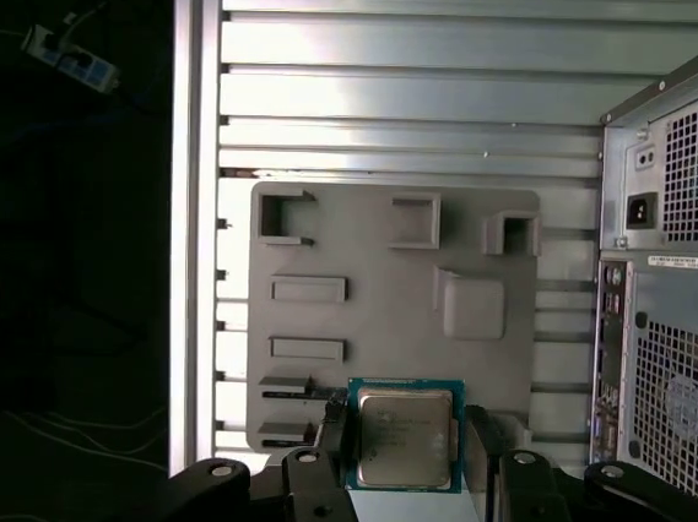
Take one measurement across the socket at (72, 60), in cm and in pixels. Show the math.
True size ≈ 24.6 cm
Endpoints: (27, 36), (116, 84)
Size in the image = √((116 − 27)² + (84 − 36)²) = 101 px
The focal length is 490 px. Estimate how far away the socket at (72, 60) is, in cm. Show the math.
Distance from the camera = focal length × true size / size in the image = 490 × 24.6 / 101 = 119.3 cm
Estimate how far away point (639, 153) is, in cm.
33.4
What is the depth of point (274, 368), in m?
0.37
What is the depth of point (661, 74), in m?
0.36
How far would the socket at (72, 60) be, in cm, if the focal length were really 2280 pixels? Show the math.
Distance from the camera = focal length × true size / size in the image = 2280 × 24.6 / 101 = 555.3 cm
